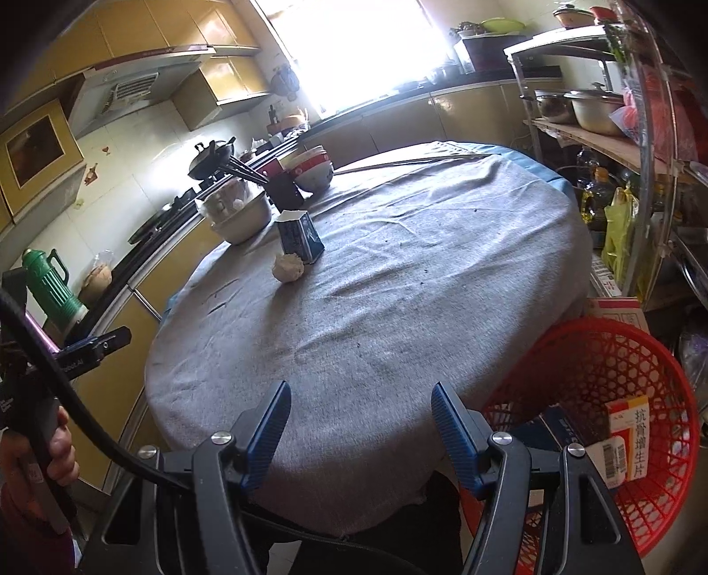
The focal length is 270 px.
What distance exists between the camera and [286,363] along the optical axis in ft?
0.837

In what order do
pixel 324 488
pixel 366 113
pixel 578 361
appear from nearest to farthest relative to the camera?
pixel 324 488, pixel 578 361, pixel 366 113

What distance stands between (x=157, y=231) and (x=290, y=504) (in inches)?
38.22

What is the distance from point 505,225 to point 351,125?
60.34 inches

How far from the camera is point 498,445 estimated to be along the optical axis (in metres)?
0.070

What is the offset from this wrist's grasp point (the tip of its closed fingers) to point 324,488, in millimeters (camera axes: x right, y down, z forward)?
(-25, 87, 31)

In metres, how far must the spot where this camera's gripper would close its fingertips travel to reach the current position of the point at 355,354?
0.099

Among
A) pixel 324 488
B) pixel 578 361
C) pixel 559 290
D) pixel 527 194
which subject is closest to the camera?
pixel 324 488

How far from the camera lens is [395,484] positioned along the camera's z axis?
0.157 meters

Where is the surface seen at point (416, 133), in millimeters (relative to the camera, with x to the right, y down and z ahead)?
(339, -1037, 1314)

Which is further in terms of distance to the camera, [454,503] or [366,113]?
[366,113]

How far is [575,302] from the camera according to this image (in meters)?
0.206

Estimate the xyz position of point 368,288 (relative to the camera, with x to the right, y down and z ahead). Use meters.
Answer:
(0.010, -0.024, 0.284)

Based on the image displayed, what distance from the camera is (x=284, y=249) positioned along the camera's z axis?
0.378 metres

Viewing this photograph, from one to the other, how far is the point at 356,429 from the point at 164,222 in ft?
3.231

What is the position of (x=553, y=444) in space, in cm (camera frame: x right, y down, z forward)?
(17.0, 11.6, 17.1)

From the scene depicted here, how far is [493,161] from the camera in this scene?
36.8cm

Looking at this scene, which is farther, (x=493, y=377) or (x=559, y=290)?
(x=559, y=290)

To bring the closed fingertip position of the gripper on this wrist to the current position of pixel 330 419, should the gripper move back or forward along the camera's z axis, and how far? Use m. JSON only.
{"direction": "forward", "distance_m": 0.063}

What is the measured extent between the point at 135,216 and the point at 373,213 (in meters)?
1.331

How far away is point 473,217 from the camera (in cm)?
29.8

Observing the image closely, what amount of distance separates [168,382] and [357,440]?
33.0cm

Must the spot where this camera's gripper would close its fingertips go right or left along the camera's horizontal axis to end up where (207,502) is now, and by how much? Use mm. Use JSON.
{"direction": "left", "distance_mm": 39}

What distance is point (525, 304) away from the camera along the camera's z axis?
0.182m

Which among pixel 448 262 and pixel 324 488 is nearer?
pixel 324 488

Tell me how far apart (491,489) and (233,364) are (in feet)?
0.975

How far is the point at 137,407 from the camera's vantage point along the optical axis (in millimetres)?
527
